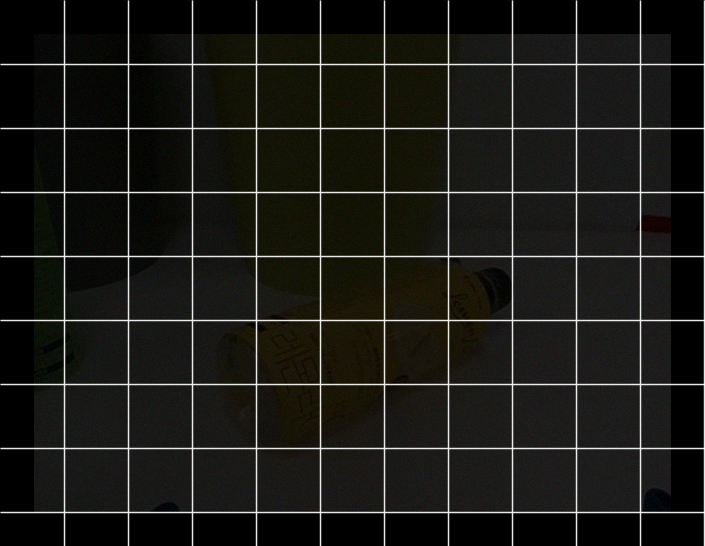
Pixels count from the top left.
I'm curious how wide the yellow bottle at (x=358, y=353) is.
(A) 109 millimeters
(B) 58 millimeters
B
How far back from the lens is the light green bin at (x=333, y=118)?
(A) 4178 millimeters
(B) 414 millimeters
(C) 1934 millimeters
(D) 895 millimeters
B
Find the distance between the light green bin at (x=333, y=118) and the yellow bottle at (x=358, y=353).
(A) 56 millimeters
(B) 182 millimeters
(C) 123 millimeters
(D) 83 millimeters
B
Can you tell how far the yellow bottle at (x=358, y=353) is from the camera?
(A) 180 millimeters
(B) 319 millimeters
B
